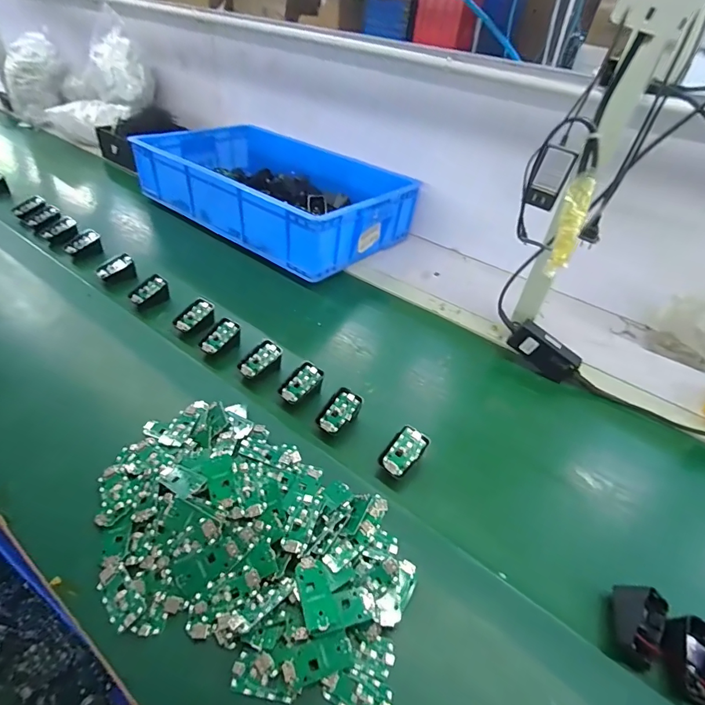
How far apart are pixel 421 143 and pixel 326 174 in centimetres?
29.5

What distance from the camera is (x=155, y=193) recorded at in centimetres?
106.0

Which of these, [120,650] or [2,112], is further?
[2,112]

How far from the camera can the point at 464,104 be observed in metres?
1.106

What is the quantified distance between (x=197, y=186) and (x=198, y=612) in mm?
891

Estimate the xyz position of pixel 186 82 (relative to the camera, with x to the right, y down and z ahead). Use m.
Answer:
(-0.539, -0.881, 1.341)

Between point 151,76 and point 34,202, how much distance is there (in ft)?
2.176

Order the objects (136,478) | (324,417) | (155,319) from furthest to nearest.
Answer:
(155,319) → (324,417) → (136,478)

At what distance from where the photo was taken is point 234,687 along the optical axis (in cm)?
36.7

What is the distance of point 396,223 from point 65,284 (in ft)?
2.330

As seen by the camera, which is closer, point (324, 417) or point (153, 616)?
point (153, 616)

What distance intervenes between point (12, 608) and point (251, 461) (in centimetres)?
55.7

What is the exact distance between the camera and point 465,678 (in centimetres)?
37.8

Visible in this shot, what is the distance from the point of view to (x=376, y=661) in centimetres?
38.8

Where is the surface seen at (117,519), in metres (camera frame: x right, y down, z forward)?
(-0.261, 0.186, 0.459)

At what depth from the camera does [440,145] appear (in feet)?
3.886

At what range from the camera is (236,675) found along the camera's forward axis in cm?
37.2

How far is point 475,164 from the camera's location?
3.760ft

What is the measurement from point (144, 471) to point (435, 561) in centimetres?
35.4

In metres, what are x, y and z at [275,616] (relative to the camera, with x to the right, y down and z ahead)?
(-0.075, 0.255, 0.398)

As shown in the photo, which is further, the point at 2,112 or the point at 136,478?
the point at 2,112

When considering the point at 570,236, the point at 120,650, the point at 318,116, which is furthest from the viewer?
the point at 318,116

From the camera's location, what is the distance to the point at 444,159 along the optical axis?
1.195m
